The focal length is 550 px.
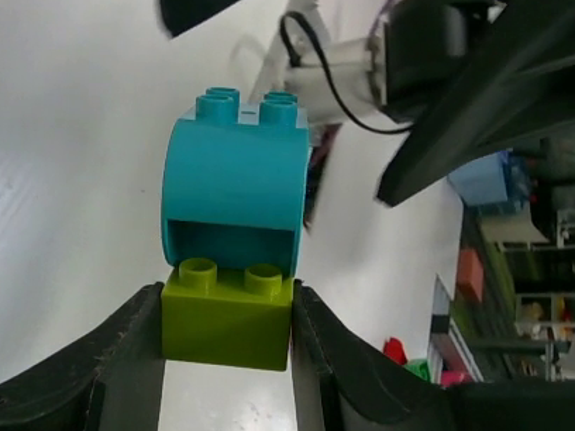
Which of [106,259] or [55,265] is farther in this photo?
[106,259]

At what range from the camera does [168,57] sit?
0.36 meters

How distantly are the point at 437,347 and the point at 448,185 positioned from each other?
0.978 feet

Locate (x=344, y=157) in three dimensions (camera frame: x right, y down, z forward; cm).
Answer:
(6.0, -6.2, 59.2)

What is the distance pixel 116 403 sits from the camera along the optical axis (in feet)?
0.29

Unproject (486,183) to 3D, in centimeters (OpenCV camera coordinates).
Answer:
(34.6, -5.5, 98.4)

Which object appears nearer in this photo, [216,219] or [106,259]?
[216,219]

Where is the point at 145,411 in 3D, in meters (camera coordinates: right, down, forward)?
(-0.030, 0.041, 0.112)

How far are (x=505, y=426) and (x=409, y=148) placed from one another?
10.0cm

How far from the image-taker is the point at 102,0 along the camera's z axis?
1.026ft

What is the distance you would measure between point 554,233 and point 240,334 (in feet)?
18.79

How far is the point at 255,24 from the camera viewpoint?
461mm

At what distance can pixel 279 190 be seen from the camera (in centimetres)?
12.3

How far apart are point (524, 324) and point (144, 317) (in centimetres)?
575.1

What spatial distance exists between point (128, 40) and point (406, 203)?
20.40 inches

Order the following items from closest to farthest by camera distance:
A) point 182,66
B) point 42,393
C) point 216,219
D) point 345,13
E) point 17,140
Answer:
point 42,393 < point 216,219 < point 17,140 < point 182,66 < point 345,13

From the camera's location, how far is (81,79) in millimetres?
294

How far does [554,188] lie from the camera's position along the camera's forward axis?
5248mm

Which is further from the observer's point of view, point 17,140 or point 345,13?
point 345,13

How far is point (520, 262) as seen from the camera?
5433 mm

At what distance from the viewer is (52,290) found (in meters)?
0.27

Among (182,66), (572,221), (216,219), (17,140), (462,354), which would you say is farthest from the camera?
(572,221)

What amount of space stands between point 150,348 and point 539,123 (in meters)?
0.12
